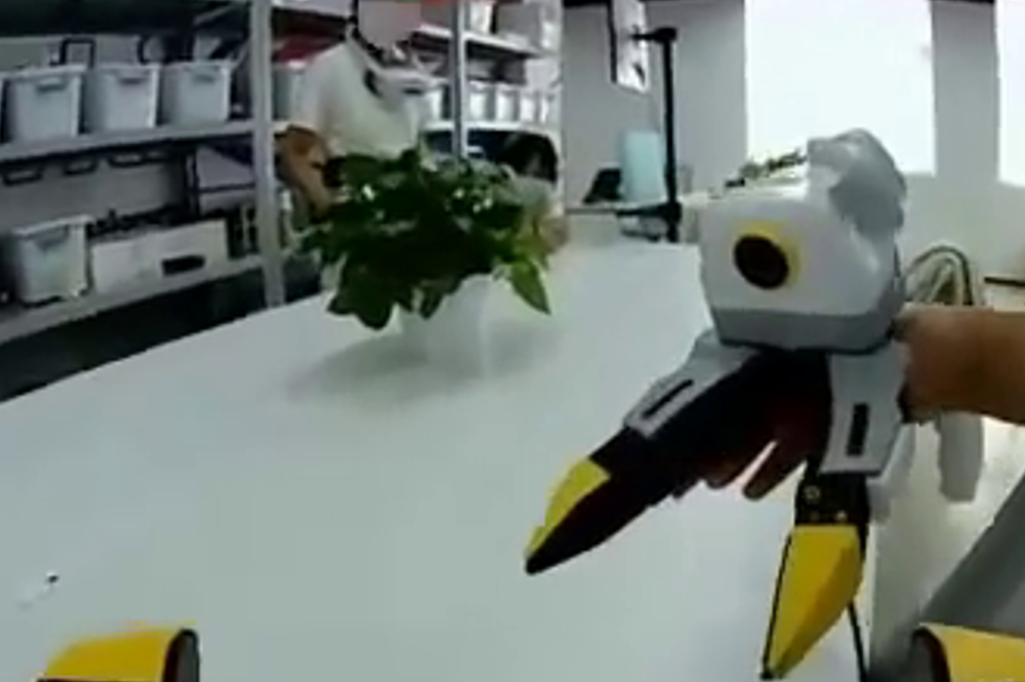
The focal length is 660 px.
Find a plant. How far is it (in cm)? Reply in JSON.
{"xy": [412, 225], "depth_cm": 81.7}
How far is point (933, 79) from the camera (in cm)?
493.2
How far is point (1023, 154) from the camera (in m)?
4.735
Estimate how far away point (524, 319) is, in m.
1.198
